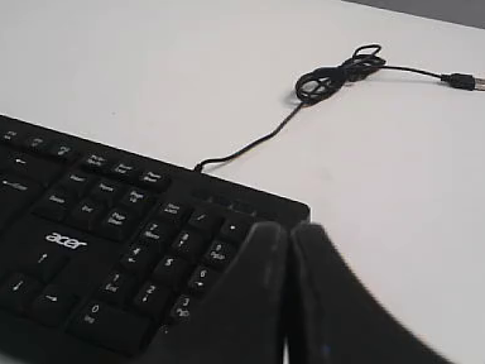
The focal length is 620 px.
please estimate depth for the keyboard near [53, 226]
roughly 0.345 m
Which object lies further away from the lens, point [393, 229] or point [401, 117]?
point [401, 117]
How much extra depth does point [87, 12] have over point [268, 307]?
roughly 0.517 m
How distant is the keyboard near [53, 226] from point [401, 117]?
roughly 0.276 m
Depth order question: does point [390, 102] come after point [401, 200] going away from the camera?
yes
